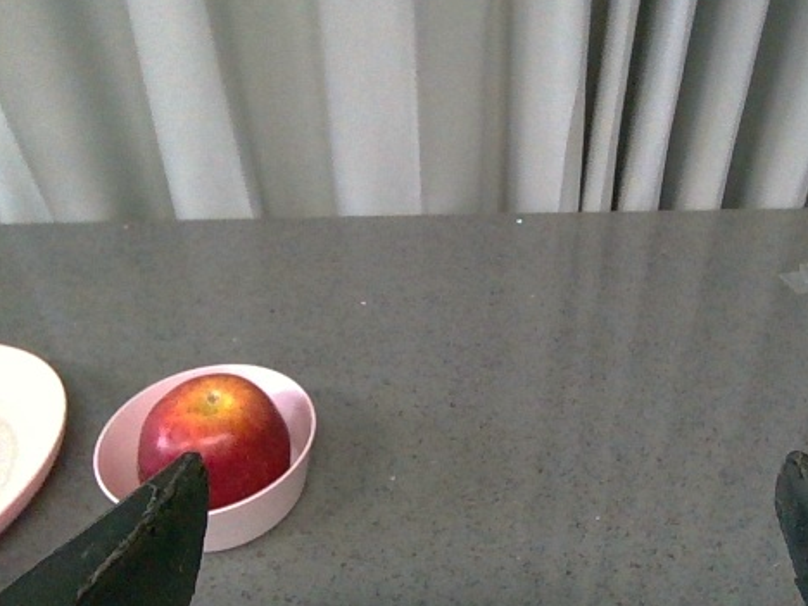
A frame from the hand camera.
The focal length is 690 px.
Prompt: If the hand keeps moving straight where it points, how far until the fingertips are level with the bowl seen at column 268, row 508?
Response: Roughly 18.9 cm.

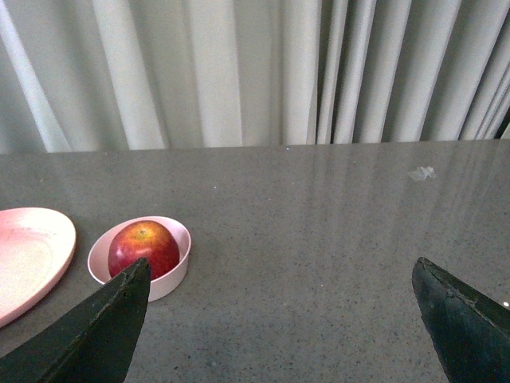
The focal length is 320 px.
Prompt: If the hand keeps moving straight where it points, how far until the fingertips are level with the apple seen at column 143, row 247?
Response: Roughly 19.2 cm.

